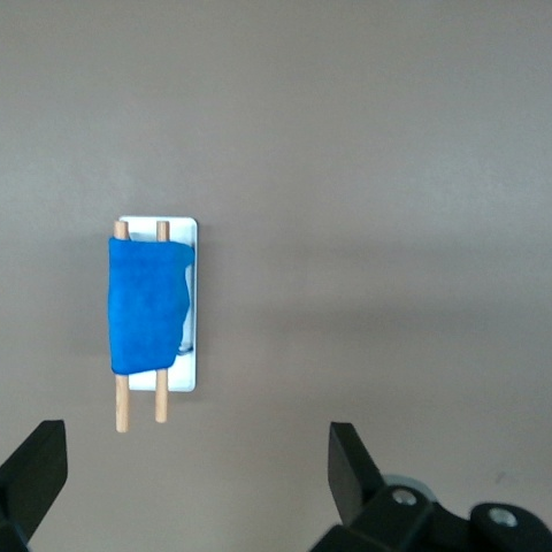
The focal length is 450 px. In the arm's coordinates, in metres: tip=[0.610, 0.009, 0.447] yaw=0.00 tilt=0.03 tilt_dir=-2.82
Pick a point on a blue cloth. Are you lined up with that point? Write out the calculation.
Blue cloth: at (148, 292)
Going straight down, the gripper lands at: (227, 294)
Gap right in the picture ≈ -0.082 m
Gap up in the picture ≈ 0.019 m
Picture right, in the arm's axes = (cos(yaw), sin(yaw)) = (cos(0.00), sin(0.00)) = (1.000, 0.000)
Picture up, in the arm's axes = (-sin(yaw), cos(yaw)) = (0.000, 1.000)
Move = gap right × picture right + gap up × picture up = -0.082 × (1.000, 0.000) + 0.019 × (0.000, 1.000) = (-0.082, 0.019) m
Target = tip + move = (0.610, 0.009) + (-0.082, 0.019) = (0.528, 0.028) m
Length of the move = √((-0.082)² + 0.019²) = 0.084 m
Lined up (within 0.02 m)? 0.084 ≥ 0.02, so no
